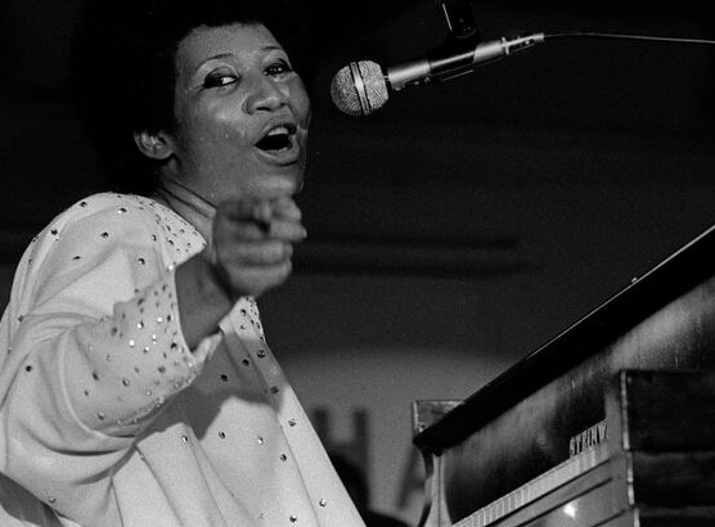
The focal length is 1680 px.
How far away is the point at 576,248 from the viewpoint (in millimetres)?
8356

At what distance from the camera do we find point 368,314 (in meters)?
8.01

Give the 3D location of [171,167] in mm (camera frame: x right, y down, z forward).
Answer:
(-255, -131, 2304)

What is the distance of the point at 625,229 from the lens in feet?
27.6

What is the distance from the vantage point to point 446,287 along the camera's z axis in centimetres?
804

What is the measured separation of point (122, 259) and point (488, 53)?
0.86 m

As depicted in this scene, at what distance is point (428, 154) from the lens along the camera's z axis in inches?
325

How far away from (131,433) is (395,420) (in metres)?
6.13

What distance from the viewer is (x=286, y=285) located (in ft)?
26.4

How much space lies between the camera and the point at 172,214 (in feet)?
7.14

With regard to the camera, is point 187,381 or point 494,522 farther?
point 494,522

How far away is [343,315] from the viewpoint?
26.2 ft

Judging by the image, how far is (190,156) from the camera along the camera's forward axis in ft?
7.41

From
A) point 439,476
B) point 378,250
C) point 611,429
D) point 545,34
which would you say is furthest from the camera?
point 378,250

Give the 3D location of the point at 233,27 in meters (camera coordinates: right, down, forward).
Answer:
(-0.17, -0.32, 2.29)

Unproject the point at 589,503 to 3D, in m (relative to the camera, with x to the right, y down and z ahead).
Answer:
(0.30, 0.31, 2.20)

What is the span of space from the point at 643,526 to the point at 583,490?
19 centimetres

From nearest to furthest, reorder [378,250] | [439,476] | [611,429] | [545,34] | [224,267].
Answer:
[224,267]
[611,429]
[545,34]
[439,476]
[378,250]

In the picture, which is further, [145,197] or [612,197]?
[612,197]

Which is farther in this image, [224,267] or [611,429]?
[611,429]

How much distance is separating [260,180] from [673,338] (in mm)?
734

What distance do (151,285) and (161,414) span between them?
232mm

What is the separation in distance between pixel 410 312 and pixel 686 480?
236 inches
